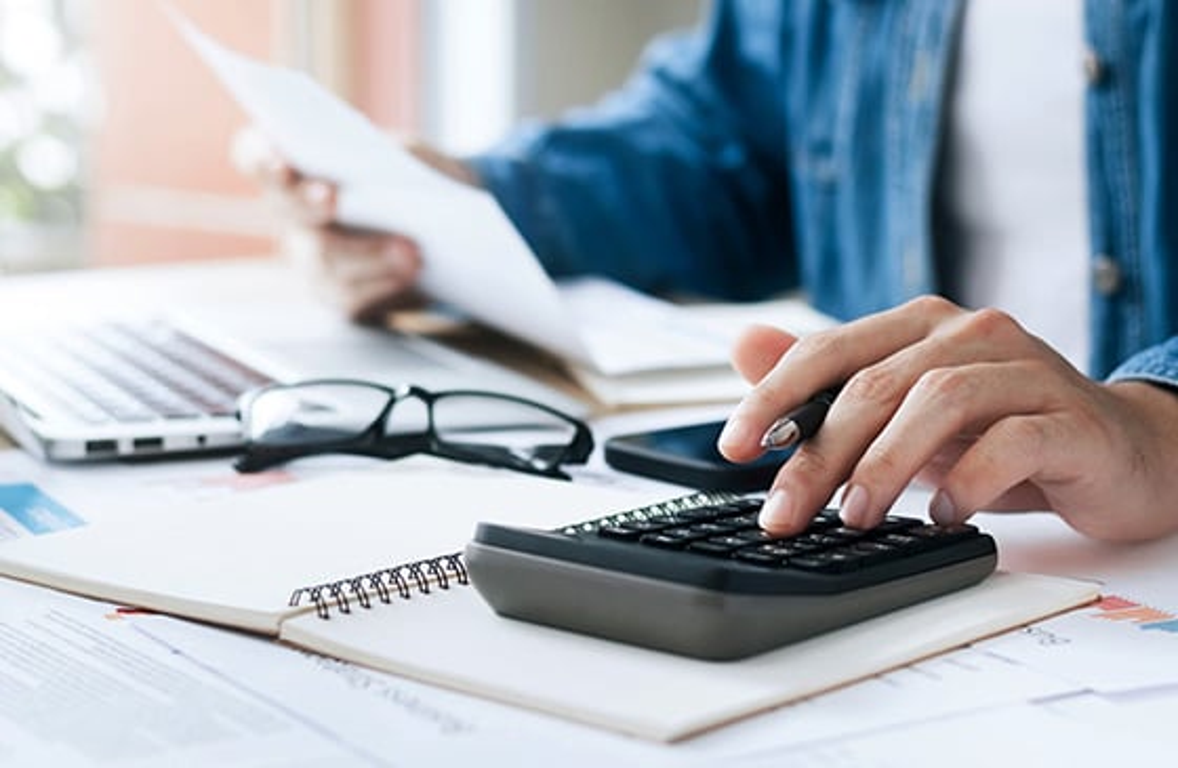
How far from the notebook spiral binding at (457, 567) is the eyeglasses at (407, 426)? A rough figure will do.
23 cm.
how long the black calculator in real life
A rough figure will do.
16 cm.
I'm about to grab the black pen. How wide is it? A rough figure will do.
1 cm.
